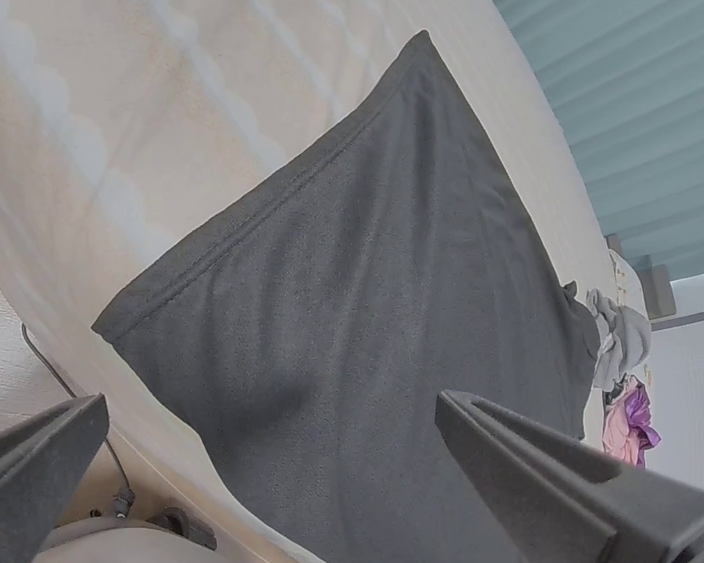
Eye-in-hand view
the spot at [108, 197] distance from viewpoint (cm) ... 12
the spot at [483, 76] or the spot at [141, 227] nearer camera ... spot at [141, 227]
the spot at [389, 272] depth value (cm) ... 22
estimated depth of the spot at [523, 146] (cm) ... 59
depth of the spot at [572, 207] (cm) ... 87
